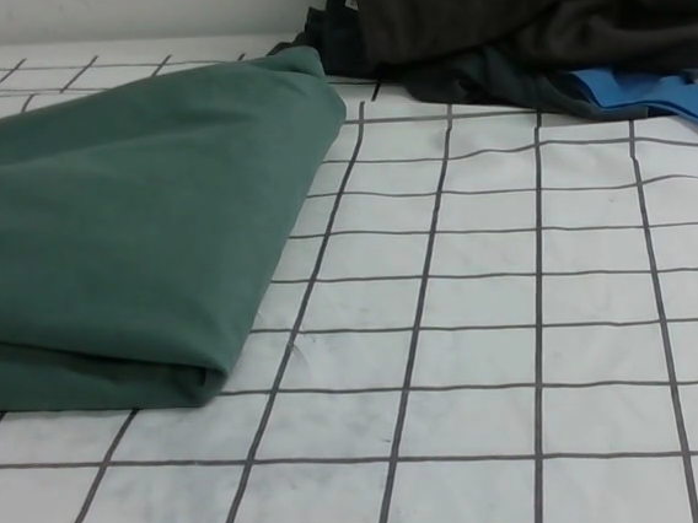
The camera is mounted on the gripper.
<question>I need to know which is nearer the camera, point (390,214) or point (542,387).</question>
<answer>point (542,387)</answer>
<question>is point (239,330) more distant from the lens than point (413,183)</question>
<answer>no</answer>
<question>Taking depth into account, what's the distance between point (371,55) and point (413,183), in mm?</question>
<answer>around 120 millimeters</answer>
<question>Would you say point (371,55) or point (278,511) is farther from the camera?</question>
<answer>point (371,55)</answer>
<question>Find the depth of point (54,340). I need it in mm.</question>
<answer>around 404 millimeters</answer>
